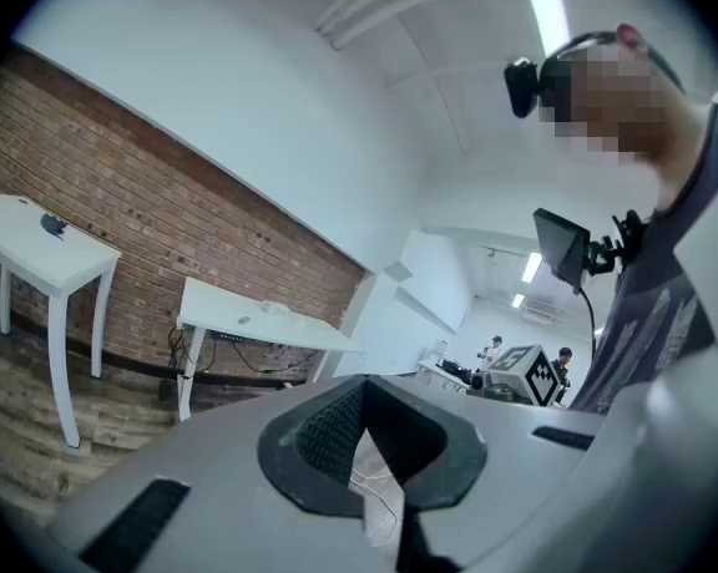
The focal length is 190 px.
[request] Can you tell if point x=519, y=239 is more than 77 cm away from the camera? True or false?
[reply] true
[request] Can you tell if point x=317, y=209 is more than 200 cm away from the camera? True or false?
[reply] false
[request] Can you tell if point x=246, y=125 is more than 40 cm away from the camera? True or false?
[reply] true
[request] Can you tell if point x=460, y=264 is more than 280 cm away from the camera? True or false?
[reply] true
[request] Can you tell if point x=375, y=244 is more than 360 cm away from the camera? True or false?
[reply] false
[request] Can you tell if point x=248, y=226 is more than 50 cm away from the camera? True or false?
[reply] true
